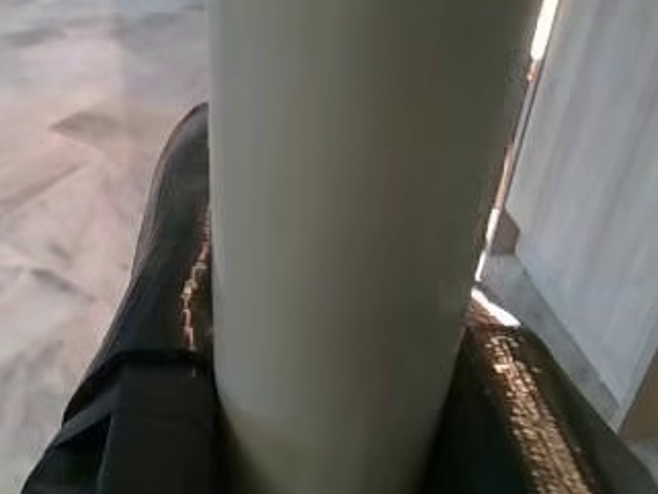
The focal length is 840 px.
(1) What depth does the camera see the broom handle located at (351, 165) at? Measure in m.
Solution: 0.060
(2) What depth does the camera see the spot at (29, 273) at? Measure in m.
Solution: 1.182
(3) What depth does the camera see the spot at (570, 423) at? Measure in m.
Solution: 0.069
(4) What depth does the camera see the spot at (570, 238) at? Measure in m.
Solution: 1.101
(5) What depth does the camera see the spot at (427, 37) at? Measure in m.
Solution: 0.062
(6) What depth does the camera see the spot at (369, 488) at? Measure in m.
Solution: 0.073
